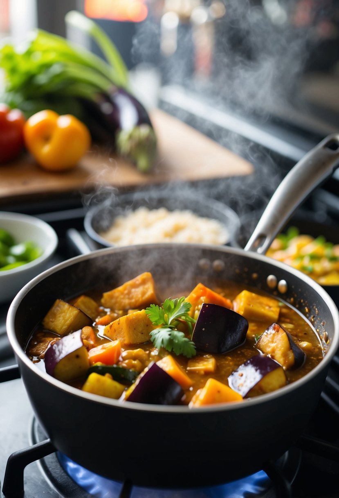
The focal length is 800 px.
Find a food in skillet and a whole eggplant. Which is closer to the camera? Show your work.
Food in skillet: at (174, 343), depth ≈ 57.4 cm
Whole eggplant: at (122, 126), depth ≈ 106.0 cm
Compare the depths: 57.4 < 106.0
Answer: food in skillet
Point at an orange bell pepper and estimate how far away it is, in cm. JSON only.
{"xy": [56, 140], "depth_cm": 96.9}
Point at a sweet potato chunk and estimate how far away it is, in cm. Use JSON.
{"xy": [132, 294], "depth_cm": 64.2}
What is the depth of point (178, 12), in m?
1.160
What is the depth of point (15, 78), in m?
1.075
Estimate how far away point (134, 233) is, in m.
0.829
